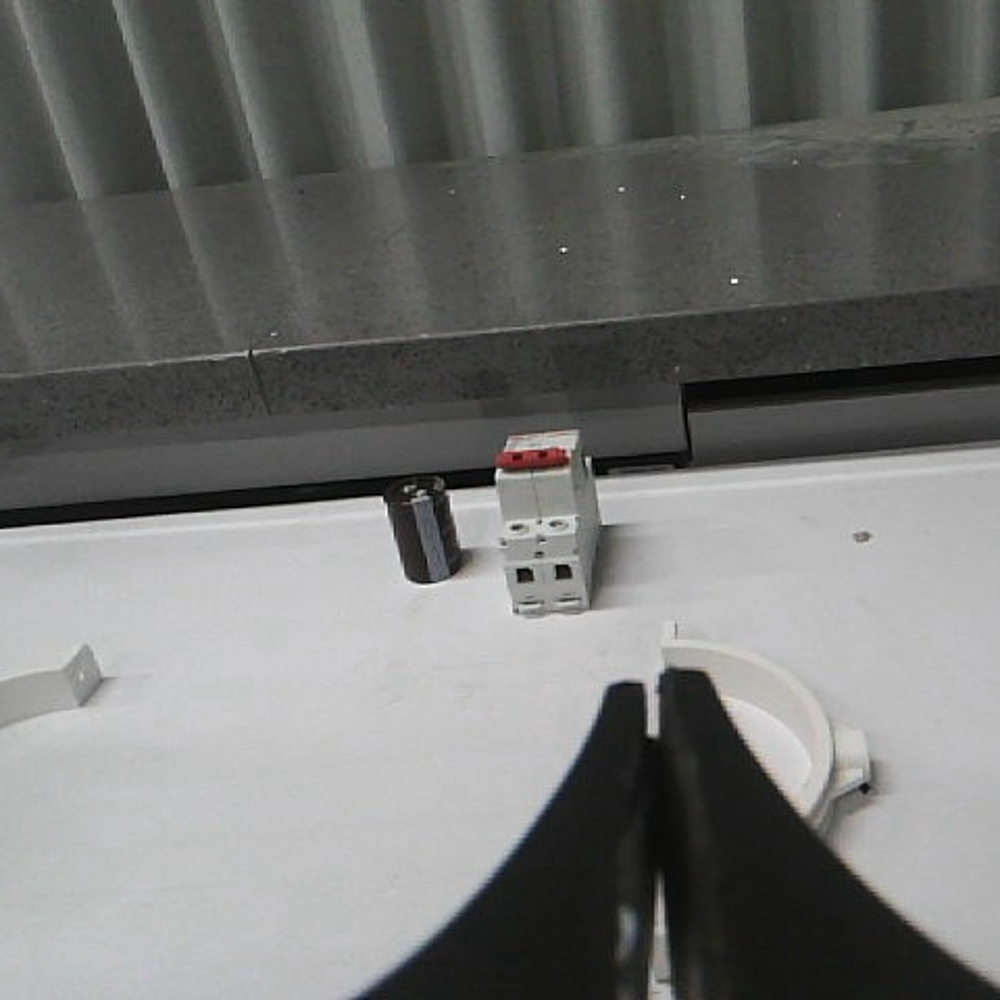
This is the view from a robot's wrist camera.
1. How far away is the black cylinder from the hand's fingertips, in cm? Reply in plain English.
About 39.3cm from the black cylinder.
